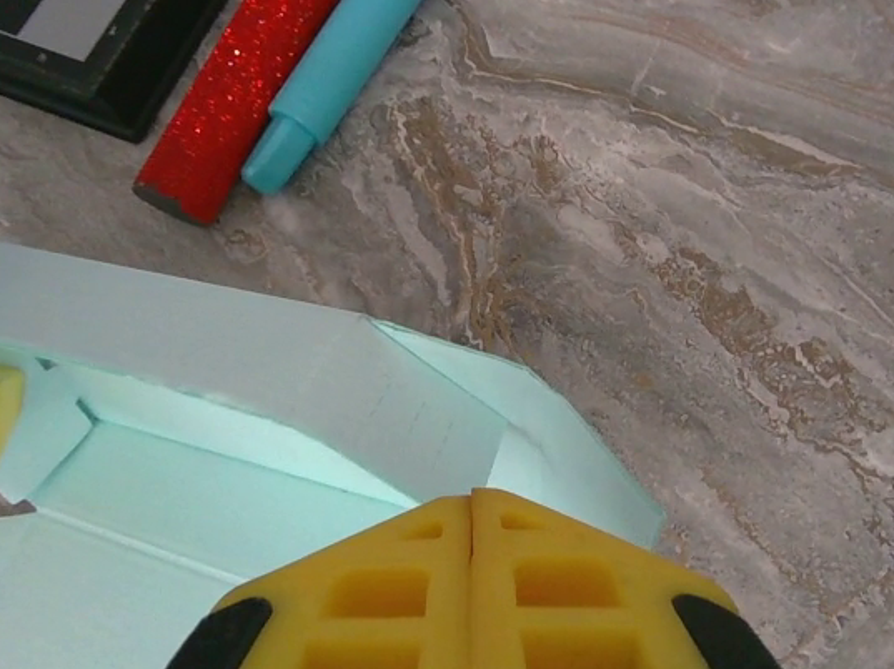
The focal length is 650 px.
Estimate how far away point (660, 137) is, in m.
0.333
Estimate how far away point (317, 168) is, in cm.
33.8
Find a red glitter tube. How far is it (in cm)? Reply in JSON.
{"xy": [188, 175], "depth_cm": 30.3}
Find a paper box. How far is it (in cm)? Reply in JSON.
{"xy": [212, 433], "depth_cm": 24.0}
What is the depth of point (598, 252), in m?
0.316
